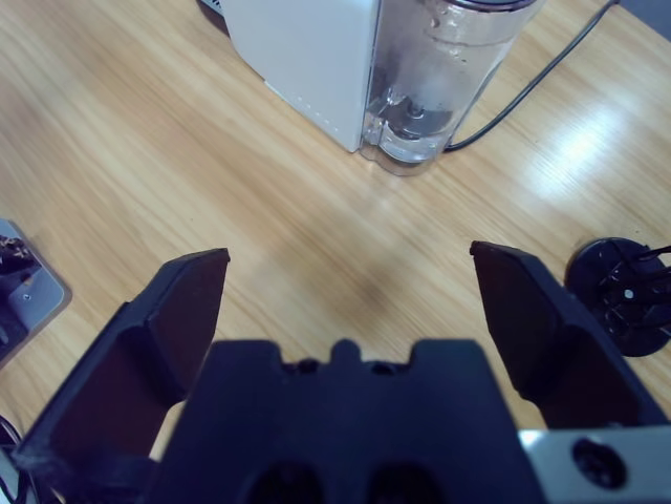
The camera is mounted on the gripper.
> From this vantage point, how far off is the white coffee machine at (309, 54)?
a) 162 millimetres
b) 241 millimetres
b) 241 millimetres
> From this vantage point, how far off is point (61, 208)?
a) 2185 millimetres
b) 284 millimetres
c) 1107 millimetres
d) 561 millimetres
b) 284 millimetres
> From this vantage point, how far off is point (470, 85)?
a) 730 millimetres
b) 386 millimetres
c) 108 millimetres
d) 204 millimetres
d) 204 millimetres
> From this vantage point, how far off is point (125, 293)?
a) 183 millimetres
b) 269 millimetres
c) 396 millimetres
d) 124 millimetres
b) 269 millimetres
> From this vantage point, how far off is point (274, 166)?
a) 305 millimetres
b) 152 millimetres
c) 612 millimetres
a) 305 millimetres
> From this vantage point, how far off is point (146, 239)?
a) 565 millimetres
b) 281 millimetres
b) 281 millimetres
